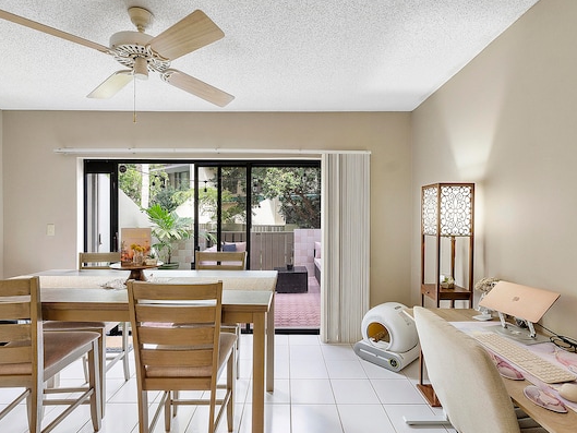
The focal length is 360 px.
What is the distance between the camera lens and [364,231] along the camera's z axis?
3719mm

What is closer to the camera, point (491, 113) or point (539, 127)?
point (539, 127)

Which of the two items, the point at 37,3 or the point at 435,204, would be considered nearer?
the point at 37,3

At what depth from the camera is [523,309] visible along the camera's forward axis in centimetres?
177

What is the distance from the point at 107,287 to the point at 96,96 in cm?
129

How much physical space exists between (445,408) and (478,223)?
1441 millimetres

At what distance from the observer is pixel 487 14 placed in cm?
198

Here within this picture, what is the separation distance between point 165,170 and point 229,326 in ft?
7.15

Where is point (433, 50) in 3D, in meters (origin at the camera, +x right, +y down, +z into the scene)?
(0.98, -1.11, 2.41)

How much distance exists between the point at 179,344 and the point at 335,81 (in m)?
2.30

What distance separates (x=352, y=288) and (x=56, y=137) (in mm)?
3508

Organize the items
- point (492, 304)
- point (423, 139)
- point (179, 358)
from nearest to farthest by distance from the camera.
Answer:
point (179, 358) → point (492, 304) → point (423, 139)

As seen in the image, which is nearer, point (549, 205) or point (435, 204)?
point (549, 205)

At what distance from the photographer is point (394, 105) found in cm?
357

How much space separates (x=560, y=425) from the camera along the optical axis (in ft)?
3.32

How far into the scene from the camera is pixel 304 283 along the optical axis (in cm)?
414

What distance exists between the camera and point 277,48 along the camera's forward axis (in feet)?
7.80

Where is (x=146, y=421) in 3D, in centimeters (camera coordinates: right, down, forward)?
(-71, 103, 178)

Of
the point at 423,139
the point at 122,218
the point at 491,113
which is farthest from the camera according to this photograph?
the point at 122,218

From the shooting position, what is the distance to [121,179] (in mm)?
4030

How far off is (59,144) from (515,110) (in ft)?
13.5

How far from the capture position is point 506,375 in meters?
1.33

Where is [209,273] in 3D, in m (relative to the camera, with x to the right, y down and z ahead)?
(-0.62, 0.45, 2.80)
